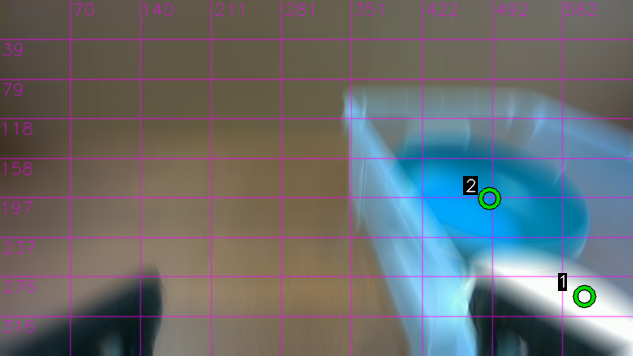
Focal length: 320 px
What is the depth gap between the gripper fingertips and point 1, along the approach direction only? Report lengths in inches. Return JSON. {"estimate_in": 3.9}
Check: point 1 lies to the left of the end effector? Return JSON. {"estimate": false}
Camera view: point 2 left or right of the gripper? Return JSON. {"estimate": "right"}
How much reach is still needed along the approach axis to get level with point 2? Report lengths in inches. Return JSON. {"estimate_in": 11.2}
